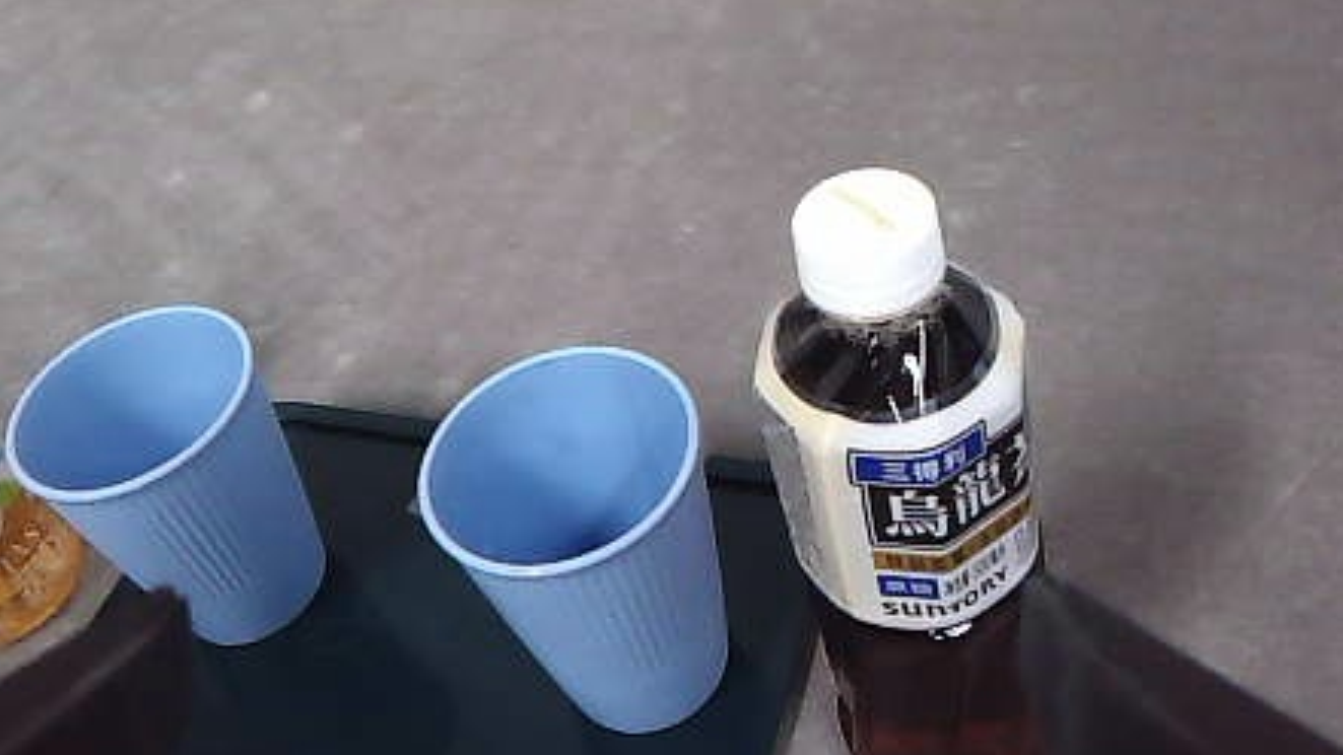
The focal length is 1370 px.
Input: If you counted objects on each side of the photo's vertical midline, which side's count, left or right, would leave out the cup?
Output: right
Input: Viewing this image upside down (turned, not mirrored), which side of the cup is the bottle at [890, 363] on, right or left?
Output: left
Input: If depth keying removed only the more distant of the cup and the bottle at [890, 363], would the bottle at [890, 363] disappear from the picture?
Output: no
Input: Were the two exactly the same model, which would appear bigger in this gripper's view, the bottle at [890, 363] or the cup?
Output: the bottle
